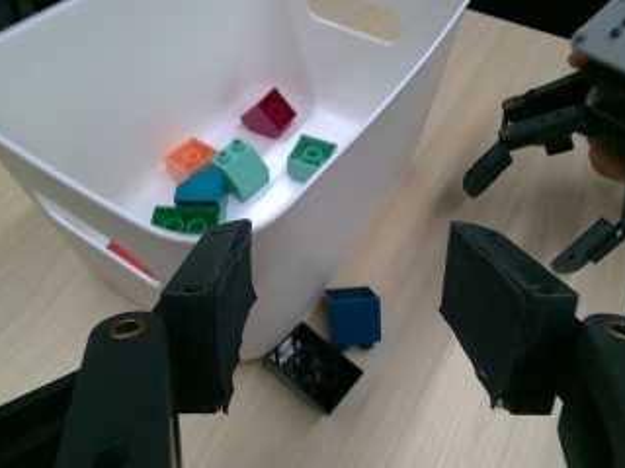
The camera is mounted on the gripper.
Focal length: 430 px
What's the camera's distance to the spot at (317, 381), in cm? About 23.9 cm
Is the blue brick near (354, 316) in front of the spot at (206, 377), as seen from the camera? Nope
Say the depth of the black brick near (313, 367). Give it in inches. About 9.7 in
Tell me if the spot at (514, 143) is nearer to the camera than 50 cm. Yep
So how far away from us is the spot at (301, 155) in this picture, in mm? About 345 mm
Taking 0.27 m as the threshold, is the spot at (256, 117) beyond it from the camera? Yep
